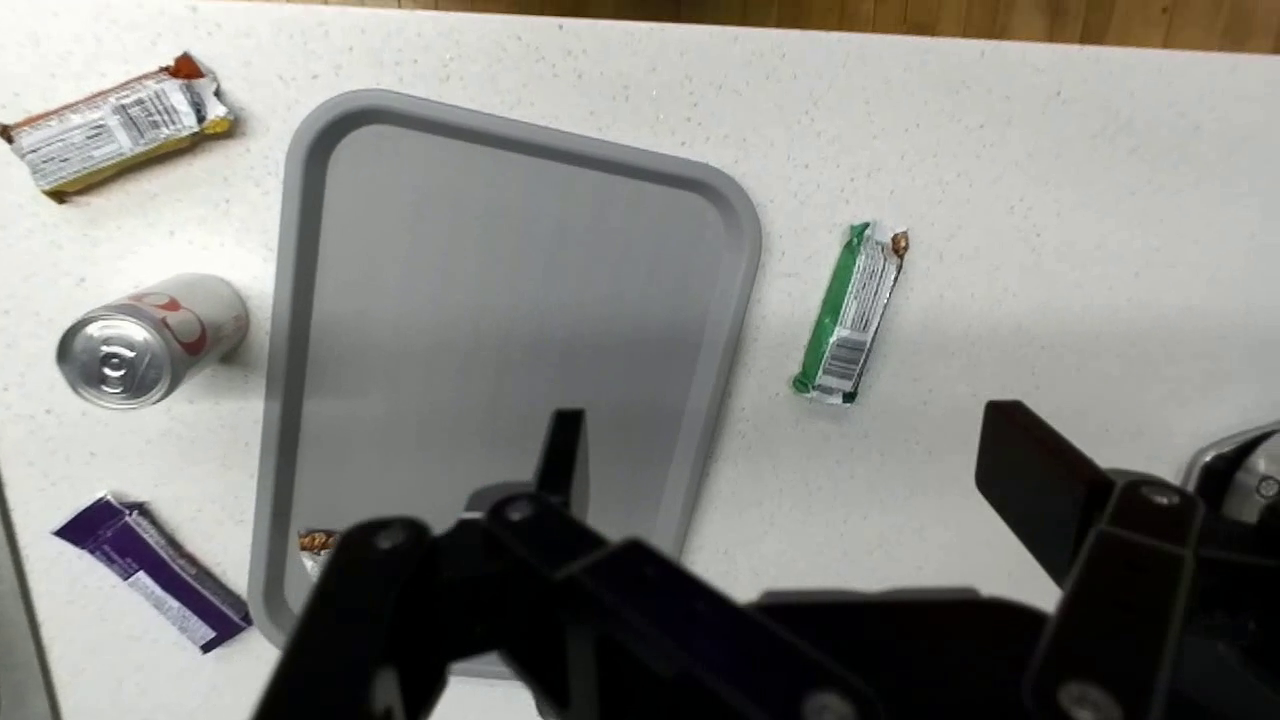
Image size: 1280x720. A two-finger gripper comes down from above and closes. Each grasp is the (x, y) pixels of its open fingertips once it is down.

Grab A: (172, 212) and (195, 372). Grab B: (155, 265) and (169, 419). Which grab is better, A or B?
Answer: B

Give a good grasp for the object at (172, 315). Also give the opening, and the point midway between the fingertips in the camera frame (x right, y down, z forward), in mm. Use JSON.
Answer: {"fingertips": [[99, 286], [192, 401]], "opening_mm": 77, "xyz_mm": [-278, -3, 407]}

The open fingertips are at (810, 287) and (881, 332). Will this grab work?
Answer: Yes

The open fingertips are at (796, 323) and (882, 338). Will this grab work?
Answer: Yes

